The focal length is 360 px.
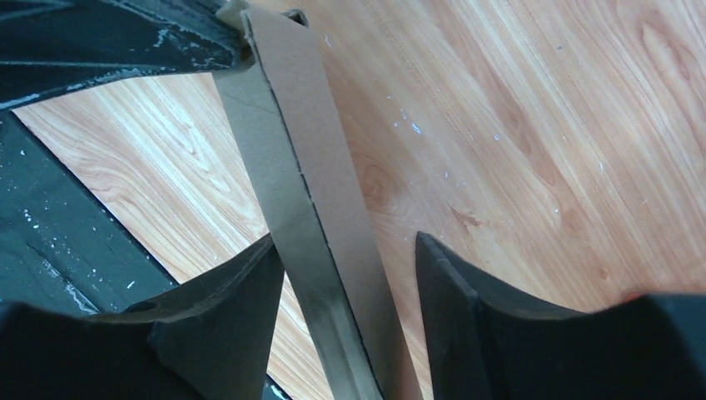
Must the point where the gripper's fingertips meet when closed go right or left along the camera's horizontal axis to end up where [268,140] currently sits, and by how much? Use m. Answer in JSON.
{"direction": "left", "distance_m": 0.017}

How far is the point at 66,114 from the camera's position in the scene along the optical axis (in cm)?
24.2

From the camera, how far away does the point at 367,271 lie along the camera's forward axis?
0.114 m

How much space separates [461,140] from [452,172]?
2.2cm

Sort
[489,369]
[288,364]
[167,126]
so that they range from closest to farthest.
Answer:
1. [489,369]
2. [167,126]
3. [288,364]

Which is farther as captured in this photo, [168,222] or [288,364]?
[288,364]

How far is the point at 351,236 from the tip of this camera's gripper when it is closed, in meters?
0.040

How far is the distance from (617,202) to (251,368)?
0.261 meters

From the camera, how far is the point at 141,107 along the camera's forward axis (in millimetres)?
239

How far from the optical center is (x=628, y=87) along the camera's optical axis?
225mm

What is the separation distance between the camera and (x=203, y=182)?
0.827 feet

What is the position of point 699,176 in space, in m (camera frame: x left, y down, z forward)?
(-0.236, -0.015, 0.238)

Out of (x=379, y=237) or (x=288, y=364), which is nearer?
(x=379, y=237)

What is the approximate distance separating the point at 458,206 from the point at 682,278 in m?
0.176

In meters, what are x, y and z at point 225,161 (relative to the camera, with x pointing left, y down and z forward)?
(0.086, -0.025, 0.247)

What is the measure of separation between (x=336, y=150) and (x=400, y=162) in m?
0.140

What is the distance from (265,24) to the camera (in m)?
0.089

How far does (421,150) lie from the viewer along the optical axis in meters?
0.241

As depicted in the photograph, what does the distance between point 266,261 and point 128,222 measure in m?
0.197

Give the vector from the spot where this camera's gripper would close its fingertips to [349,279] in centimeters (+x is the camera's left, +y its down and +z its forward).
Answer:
(-0.6, 0.7, -4.1)

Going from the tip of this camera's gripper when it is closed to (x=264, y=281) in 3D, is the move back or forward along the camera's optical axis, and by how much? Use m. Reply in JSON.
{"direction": "back", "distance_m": 0.033}

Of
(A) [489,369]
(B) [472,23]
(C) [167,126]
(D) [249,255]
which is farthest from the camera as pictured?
(C) [167,126]

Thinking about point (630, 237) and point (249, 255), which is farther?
point (630, 237)

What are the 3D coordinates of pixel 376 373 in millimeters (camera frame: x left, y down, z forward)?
(-8, 53, 108)

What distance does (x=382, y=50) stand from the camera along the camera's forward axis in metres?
0.224

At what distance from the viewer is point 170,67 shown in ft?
0.301

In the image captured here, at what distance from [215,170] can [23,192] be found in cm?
14.2
